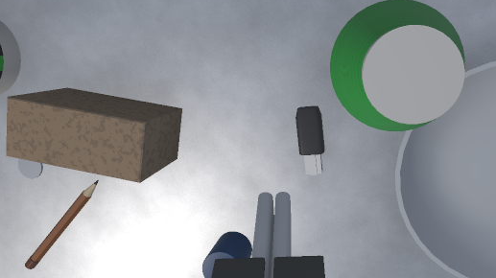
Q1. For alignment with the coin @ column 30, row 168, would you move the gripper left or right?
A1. left

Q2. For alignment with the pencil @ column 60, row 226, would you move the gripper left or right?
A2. left

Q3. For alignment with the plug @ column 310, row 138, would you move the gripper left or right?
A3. right

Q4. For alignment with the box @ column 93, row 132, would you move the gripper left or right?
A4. left

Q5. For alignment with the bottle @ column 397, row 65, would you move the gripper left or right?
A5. right

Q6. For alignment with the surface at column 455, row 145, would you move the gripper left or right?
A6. right

